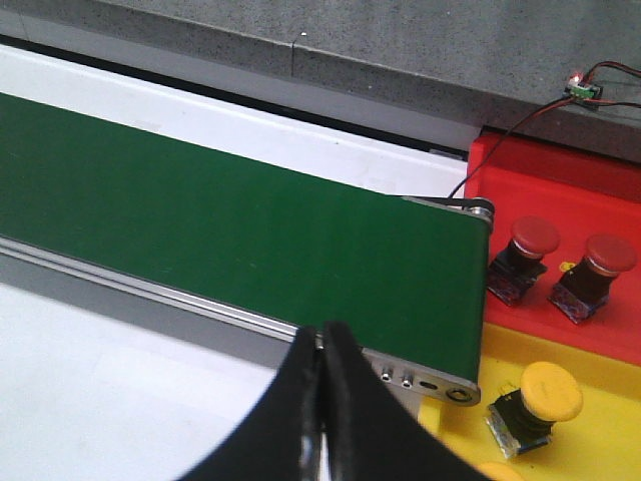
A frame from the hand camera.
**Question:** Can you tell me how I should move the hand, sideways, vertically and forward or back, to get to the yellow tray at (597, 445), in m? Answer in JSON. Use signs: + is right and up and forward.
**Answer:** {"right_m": 0.197, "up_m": -0.200, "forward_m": 0.184}

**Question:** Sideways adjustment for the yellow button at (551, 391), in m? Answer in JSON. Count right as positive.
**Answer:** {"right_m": 0.138}

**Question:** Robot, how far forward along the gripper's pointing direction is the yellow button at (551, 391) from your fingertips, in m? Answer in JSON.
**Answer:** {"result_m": 0.152}

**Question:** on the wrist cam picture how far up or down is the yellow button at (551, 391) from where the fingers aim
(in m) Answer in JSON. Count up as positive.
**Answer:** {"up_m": -0.128}

